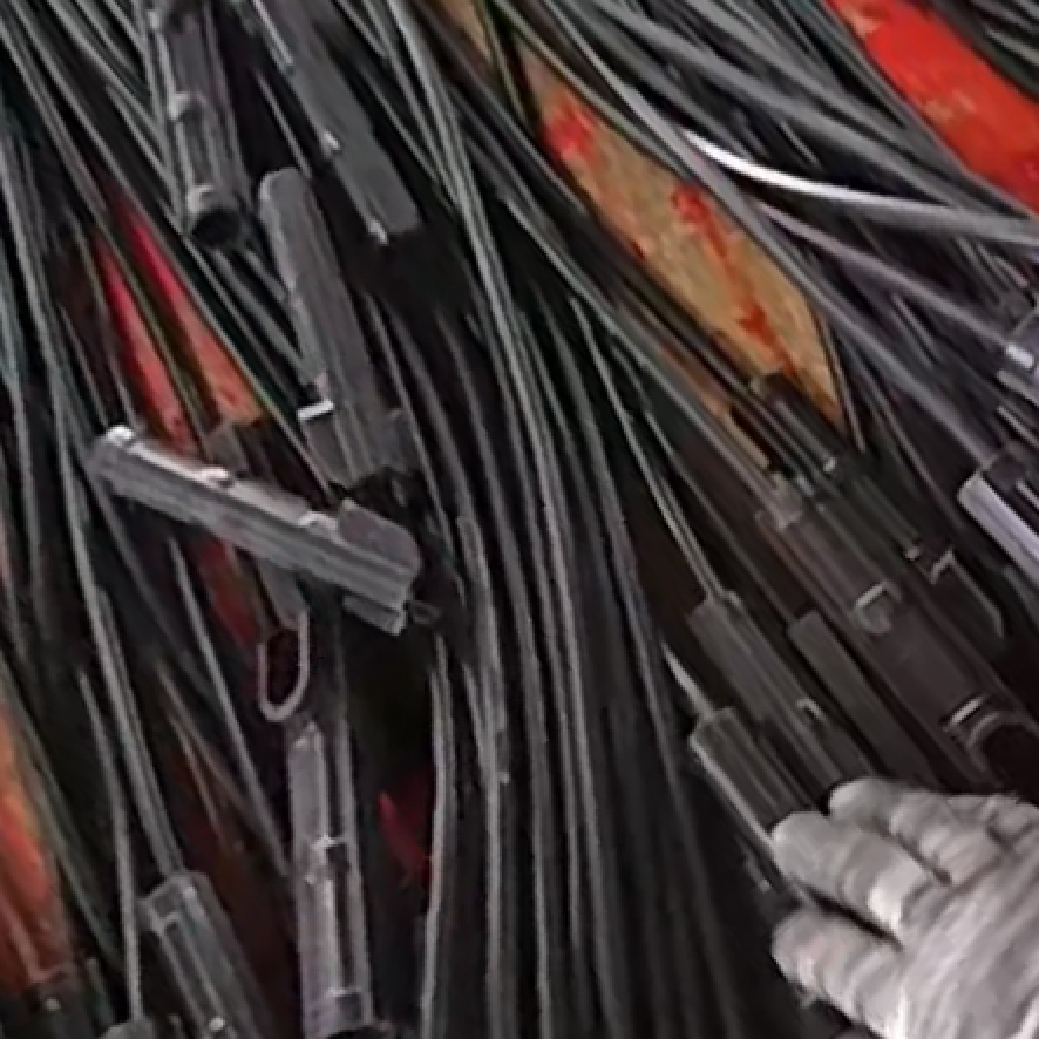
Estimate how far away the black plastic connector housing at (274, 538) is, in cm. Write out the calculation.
Endpoints: (98, 436), (415, 596)
Real size ≈ 12.8 cm
Size in the image = sqrt((415 - 98)^2 + (596 - 436)^2) = 355 px
Focal length ≈ 1610 px
Distance from the camera = focal length * real size / size in the image = 1610 * 12.8 / 355 = 58.1 cm
